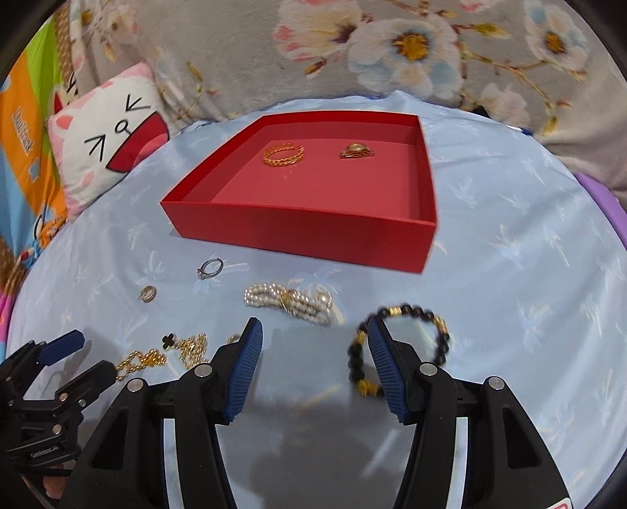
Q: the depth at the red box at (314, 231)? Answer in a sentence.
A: The estimated depth of the red box at (314, 231) from the camera is 16.8cm.
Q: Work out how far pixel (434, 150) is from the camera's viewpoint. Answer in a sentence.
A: From the lens, pixel (434, 150) is about 28.6cm away.
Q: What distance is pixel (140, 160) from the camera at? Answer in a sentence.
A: The camera's distance to pixel (140, 160) comes out to 43.2cm.
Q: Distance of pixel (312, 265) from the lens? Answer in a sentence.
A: From the lens, pixel (312, 265) is about 18.8cm away.
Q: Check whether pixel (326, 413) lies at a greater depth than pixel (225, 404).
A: Yep
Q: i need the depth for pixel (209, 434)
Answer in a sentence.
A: From where the picture was taken, pixel (209, 434) is about 4.9cm away.
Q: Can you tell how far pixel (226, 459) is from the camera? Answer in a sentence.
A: The depth of pixel (226, 459) is 10.0cm.
